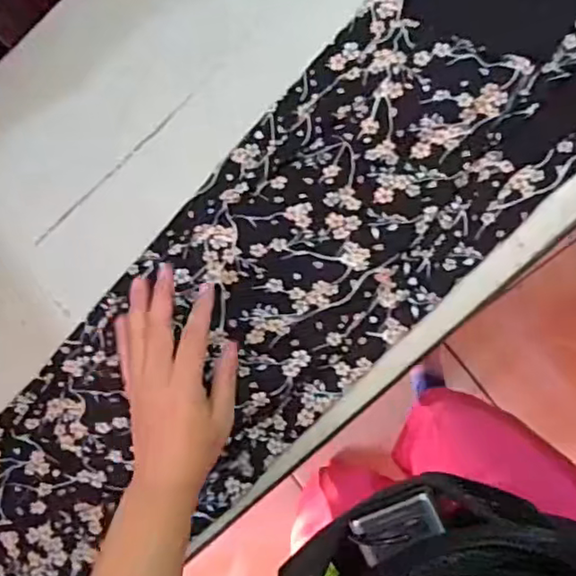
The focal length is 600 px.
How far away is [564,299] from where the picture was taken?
1.161 meters

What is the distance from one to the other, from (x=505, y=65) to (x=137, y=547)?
0.439 metres

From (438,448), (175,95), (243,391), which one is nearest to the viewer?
(243,391)

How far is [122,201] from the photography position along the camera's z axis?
524 mm

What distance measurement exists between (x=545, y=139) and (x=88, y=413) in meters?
0.420

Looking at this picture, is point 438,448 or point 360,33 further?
point 438,448

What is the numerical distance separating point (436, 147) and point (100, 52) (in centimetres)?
29.2

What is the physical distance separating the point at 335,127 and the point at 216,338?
0.630ft

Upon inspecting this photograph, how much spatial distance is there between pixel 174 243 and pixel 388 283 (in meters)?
0.175

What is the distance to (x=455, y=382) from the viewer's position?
115.3cm

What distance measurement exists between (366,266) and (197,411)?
0.175m

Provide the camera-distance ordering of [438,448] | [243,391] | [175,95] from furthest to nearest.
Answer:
[438,448] → [175,95] → [243,391]

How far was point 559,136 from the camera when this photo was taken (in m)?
0.481

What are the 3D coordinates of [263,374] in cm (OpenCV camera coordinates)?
(-2.0, 6.8, 46.4)

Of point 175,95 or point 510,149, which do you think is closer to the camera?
point 510,149

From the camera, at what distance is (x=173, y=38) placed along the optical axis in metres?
0.521

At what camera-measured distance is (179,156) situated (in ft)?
1.752

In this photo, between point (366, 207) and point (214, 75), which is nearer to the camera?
point (366, 207)

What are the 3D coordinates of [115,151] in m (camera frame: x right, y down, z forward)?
(-0.151, -0.118, 0.524)

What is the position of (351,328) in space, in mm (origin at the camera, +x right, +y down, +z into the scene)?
(49, 33, 477)

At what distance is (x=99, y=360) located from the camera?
19.35 inches

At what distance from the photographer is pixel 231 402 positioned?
43.3 centimetres

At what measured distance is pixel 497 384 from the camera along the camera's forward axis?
1.225m
